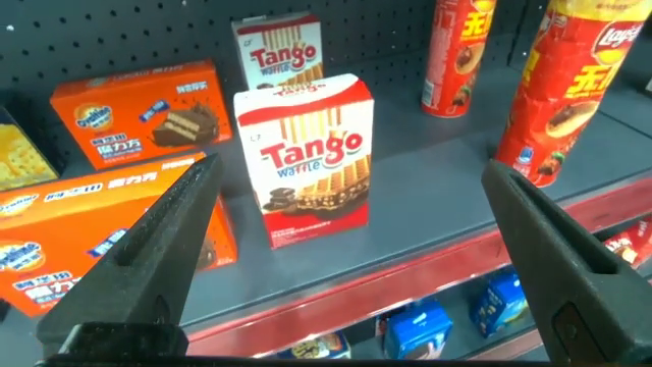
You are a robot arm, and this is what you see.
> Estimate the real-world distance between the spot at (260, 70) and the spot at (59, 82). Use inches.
9.3 in
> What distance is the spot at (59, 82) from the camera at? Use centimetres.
Estimated at 39.2 cm.
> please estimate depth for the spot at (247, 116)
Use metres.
About 0.230 m.
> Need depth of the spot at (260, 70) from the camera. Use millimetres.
Somewhere near 406 mm.
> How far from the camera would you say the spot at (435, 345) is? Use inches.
I'd estimate 22.9 in.
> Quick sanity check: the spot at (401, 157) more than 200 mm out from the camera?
yes
